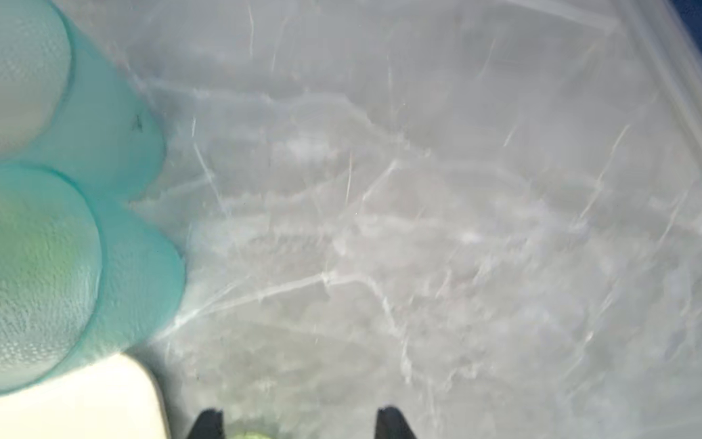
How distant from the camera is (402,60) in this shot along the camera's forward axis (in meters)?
0.291

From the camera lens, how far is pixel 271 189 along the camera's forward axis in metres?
0.281

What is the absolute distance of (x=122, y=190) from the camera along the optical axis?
255mm

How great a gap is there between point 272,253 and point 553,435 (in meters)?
0.174

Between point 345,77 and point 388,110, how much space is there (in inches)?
1.37

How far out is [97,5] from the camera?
11.93 inches

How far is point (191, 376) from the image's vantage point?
26.6cm

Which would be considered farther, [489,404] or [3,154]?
[489,404]

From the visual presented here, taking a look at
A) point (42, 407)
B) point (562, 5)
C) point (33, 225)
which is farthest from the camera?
point (562, 5)

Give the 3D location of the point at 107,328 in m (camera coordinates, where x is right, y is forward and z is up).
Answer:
(-0.095, 0.174, -0.039)

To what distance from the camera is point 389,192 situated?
27.9cm

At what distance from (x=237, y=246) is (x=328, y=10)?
0.159 metres

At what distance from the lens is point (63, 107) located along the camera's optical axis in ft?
0.561

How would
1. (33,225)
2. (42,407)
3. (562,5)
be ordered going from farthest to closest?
(562,5), (42,407), (33,225)

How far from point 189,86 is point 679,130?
300 mm

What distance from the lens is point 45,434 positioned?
0.259 m

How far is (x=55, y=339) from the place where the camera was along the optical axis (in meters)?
0.156

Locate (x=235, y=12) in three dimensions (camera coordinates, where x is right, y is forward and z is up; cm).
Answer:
(-8.1, 29.9, 13.5)

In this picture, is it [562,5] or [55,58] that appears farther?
[562,5]

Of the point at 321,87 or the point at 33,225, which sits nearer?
the point at 33,225

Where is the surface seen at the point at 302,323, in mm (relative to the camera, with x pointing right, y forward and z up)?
(-30, 269, -55)

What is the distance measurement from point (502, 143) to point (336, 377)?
16.1 cm
